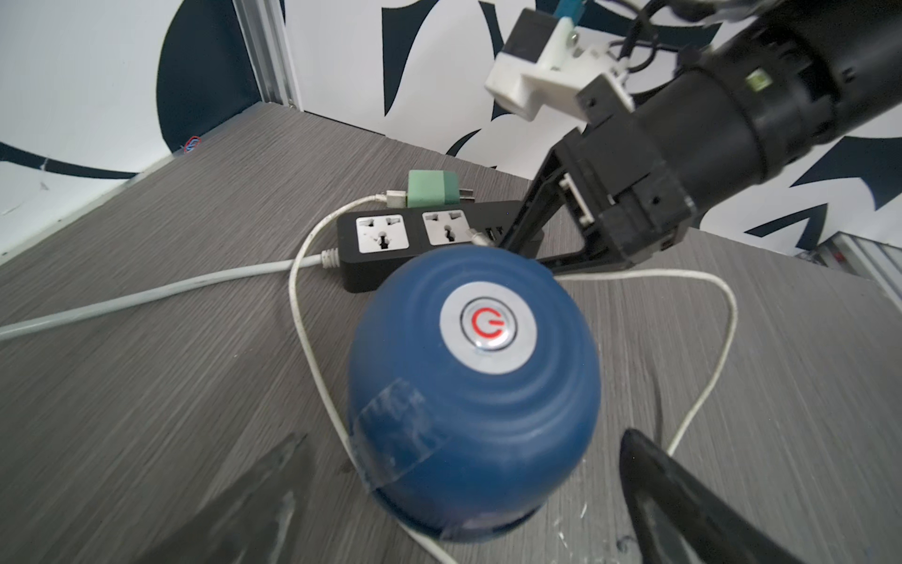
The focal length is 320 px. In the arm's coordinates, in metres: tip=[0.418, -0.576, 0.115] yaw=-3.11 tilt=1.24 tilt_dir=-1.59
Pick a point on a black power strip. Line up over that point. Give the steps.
Black power strip: pixel (380, 241)
Where the gripper would land: (460, 449)
Gap right in the image: about -0.050 m
Gap up in the image: about 0.141 m
Image right, in the arm's axes = (cos(yaw), sin(yaw)) = (cos(-3.11), sin(-3.11)) = (-1.000, -0.032)
Image up, in the arm's axes = (-sin(yaw), cos(yaw)) = (0.032, -1.000)
Move = gap right * image right + gap up * image up = -0.050 * (-1.000, -0.032) + 0.141 * (0.032, -1.000) = (0.055, -0.139) m
Goal = tip + move = (0.418, -0.576) + (0.055, -0.139) = (0.473, -0.715) m
Distance to move = sqrt(0.055^2 + (-0.139)^2) = 0.149 m
Already lined up (within 0.02 m)? 0.149 >= 0.02, so no
